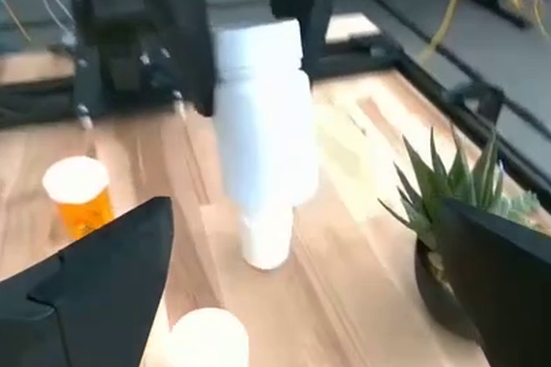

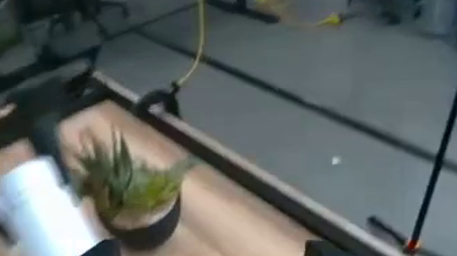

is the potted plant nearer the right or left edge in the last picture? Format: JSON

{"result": "left"}

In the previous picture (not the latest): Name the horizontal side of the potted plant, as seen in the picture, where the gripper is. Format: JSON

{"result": "left"}

